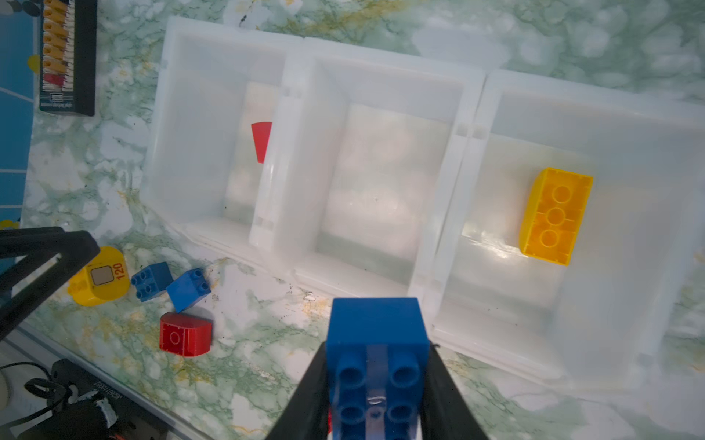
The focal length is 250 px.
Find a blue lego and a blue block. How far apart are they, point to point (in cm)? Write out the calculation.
Blue lego: at (378, 345), depth ≈ 7.4 cm
Blue block: at (187, 290), depth ≈ 27.9 cm
Offset in the image plane ≈ 21.6 cm
Depth offset = 27.9 - 7.4 = 20.5 cm
Distance = √(offset in the image plane² + depth offset²) = √(21.6² + 20.5²) = 29.8 cm
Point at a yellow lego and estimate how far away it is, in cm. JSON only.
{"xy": [559, 196], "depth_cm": 18.3}
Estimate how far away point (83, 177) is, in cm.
33.2
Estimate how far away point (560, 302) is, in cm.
20.2
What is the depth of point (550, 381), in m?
0.17
